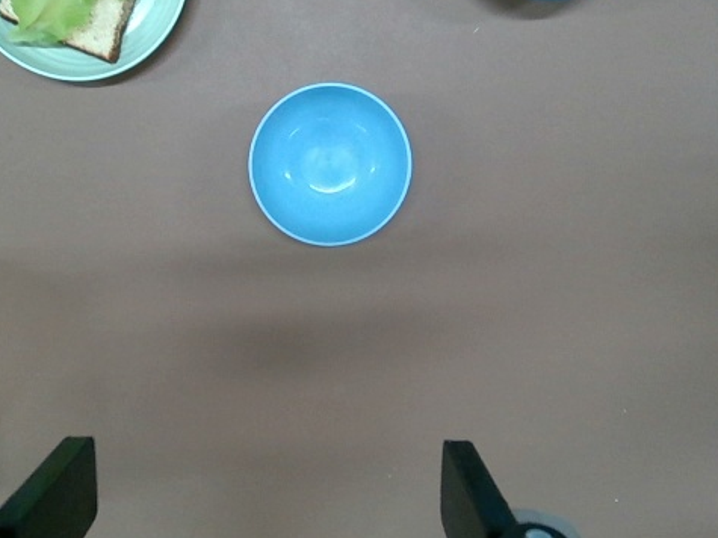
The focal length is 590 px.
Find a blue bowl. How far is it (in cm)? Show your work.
Location: (328, 148)
Endpoints: (272, 222), (387, 107)
Size in pixels = sqrt((387 - 272)**2 + (222 - 107)**2) = 163 px
True size ~ 13.8 cm
Distance from the camera = focal length * true size / size in pixels = 590 * 13.8 / 163 = 50.0 cm
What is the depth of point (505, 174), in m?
0.54
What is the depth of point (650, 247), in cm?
54.5
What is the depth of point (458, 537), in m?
0.13
